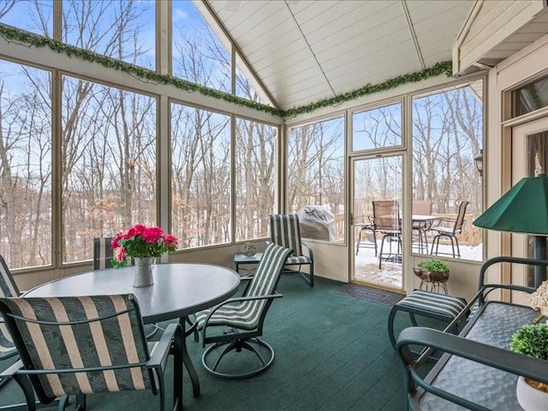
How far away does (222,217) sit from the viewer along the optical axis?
15.5 ft

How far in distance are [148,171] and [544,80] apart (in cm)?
434

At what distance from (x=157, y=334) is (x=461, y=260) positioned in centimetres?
356

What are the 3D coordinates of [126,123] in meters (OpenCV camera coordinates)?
(-1.88, -1.04, 3.72)

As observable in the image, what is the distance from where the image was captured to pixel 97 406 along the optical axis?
1.89m

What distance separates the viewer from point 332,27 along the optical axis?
3.96 metres

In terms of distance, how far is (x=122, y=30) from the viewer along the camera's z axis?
3.78m

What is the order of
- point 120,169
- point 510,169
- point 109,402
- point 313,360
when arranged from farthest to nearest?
point 120,169 > point 510,169 > point 313,360 > point 109,402

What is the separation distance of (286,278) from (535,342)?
13.6ft

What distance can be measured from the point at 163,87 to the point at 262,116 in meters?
1.77

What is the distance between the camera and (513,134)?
301cm

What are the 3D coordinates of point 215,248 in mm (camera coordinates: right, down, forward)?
(-925, 682, 4617)

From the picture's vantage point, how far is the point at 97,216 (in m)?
3.53

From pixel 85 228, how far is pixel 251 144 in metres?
2.83

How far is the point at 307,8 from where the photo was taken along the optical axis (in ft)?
12.8

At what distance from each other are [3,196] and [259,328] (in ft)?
9.55

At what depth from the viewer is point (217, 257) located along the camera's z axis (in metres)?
4.64

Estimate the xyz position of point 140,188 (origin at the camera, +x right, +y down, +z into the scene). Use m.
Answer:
(-1.75, -0.22, 3.85)

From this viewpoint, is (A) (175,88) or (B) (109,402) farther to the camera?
(A) (175,88)

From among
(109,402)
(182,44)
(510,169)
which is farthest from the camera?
(182,44)

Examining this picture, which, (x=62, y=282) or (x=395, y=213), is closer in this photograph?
(x=62, y=282)

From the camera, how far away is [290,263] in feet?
14.2

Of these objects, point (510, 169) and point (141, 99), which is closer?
point (510, 169)
